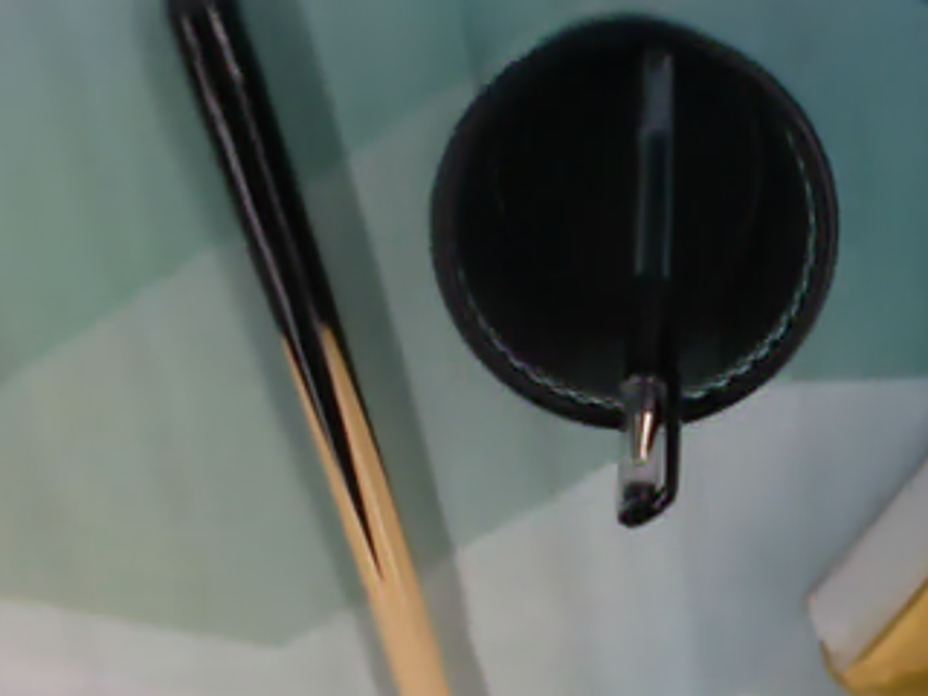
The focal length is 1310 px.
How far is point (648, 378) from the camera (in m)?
0.295
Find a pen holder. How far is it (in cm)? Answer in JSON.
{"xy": [549, 189], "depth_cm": 37.3}
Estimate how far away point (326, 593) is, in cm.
42.0
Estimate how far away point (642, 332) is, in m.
0.305
